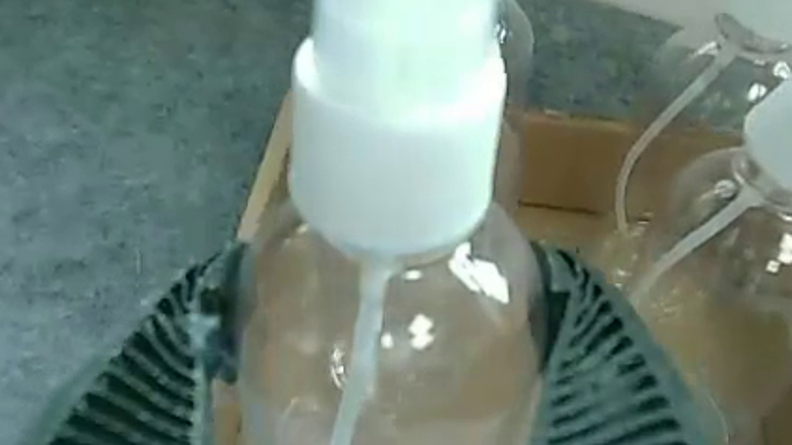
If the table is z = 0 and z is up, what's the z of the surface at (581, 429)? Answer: It's 13.5 cm up.
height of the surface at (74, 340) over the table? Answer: It's 0.0 cm up.
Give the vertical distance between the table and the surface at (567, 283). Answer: Its height is 12.9 cm.
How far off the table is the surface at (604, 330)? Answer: Its height is 13.0 cm.
